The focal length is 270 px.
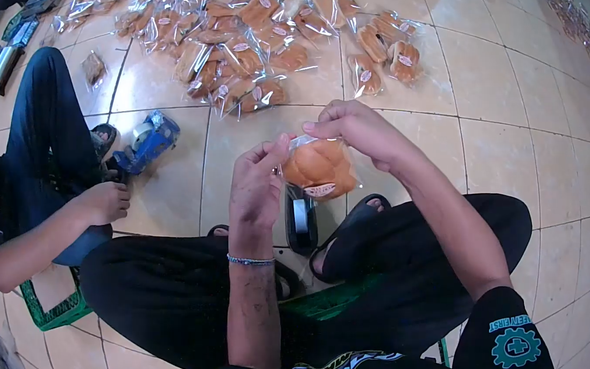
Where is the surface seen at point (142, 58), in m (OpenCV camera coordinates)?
(-0.547, -0.441, 0.771)

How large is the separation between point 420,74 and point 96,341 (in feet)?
4.73

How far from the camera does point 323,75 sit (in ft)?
2.53

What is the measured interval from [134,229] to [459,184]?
0.96 m

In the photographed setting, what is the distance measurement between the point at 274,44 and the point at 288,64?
7.7 cm

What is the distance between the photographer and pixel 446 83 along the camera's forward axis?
77.6cm

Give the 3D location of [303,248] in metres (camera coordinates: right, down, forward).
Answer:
(0.019, 0.147, 0.608)

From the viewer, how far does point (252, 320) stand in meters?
0.32

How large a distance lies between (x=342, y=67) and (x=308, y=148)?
55.7 centimetres

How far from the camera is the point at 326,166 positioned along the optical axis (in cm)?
35.2

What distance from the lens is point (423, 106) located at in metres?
0.77

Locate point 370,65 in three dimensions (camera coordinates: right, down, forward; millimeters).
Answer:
(239, -371, 762)

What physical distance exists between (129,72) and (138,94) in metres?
0.12

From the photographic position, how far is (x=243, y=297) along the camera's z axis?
0.32m

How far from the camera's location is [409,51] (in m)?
0.72

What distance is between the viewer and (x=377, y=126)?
28.9 centimetres

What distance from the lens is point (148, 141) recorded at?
26.38 inches

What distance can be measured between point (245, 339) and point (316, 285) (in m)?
0.40
